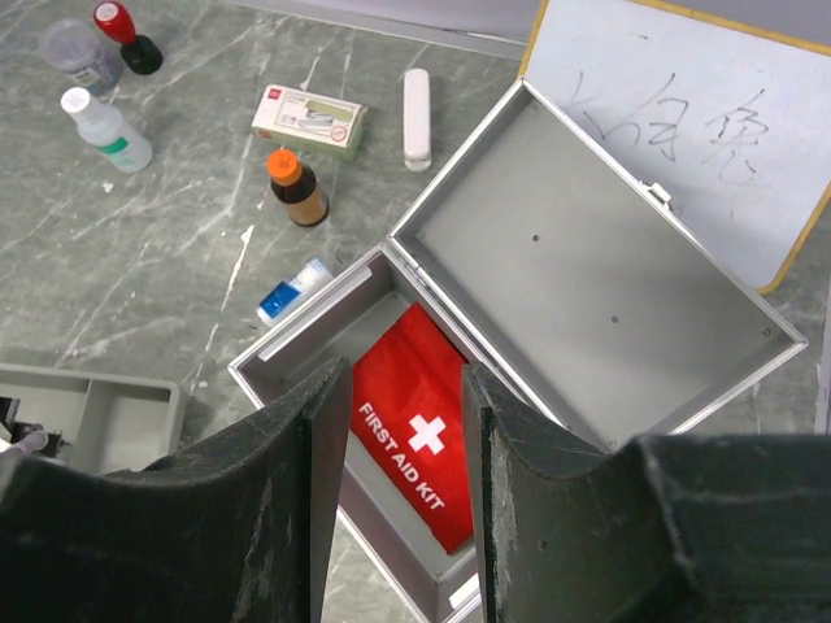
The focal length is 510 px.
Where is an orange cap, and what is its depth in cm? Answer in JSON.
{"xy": [283, 168], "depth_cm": 46.2}
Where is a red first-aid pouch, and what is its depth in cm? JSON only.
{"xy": [408, 379], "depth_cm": 45.3}
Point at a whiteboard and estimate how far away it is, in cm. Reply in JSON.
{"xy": [714, 113], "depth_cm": 45.2}
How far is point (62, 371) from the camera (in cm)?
48.4
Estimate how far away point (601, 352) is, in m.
0.386
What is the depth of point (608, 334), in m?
0.385
